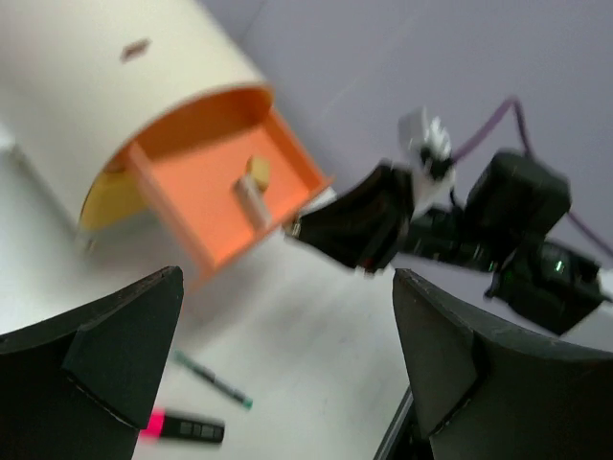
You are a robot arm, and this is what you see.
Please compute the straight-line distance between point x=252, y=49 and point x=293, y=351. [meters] 0.626 meters
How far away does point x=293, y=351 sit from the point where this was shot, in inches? 21.2 inches
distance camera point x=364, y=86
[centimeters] 70.2 centimeters
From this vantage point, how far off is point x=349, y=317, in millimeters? 633 millimeters
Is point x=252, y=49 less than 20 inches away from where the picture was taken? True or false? False
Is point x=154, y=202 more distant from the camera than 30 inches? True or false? False
